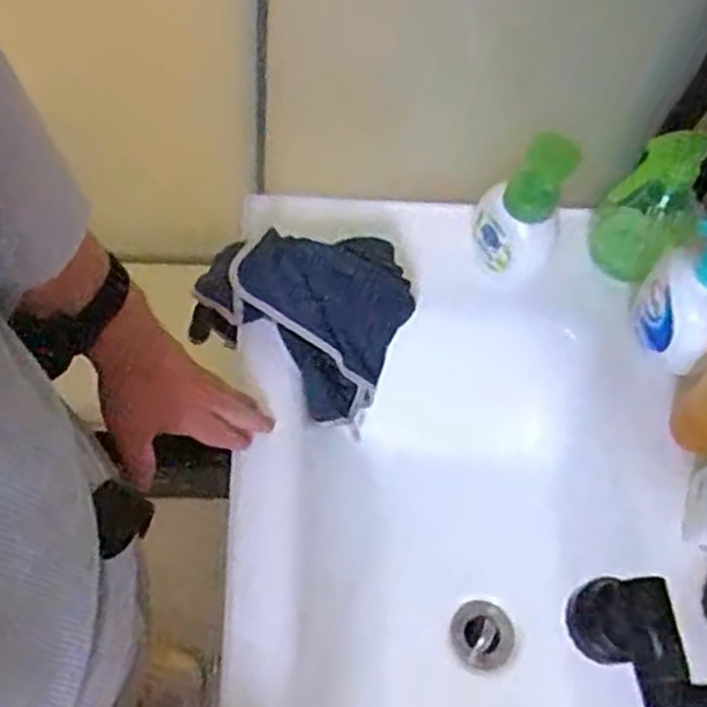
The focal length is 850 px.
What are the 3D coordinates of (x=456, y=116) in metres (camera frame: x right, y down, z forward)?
(0.105, -0.242, 0.860)

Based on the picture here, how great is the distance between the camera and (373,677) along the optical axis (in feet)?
2.782

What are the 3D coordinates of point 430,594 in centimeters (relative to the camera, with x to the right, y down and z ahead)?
(7.5, 23.7, 85.1)

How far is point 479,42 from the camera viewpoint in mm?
750

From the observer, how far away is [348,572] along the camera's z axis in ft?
2.853

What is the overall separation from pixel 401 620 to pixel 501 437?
208mm

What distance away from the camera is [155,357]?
0.645 metres

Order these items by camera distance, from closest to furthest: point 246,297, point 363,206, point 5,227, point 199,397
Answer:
point 5,227 < point 199,397 < point 246,297 < point 363,206

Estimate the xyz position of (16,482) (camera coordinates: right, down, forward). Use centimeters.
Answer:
(-14.3, 5.5, 35.4)

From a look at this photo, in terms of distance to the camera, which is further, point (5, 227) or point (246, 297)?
point (246, 297)

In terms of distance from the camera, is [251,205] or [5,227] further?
[251,205]

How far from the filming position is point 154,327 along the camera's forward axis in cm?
63.9

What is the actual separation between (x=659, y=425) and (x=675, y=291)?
0.133 m

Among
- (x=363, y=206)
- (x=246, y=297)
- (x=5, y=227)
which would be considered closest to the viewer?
(x=5, y=227)

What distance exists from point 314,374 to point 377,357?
0.207 feet

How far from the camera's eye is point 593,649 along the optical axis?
0.512 metres

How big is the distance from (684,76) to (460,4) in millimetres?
196

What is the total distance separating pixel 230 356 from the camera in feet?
2.820

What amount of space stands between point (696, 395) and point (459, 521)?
258 mm

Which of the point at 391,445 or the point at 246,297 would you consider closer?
the point at 246,297

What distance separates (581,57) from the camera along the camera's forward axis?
2.356ft

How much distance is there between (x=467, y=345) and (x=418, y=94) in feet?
0.858

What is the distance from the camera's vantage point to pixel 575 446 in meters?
0.824
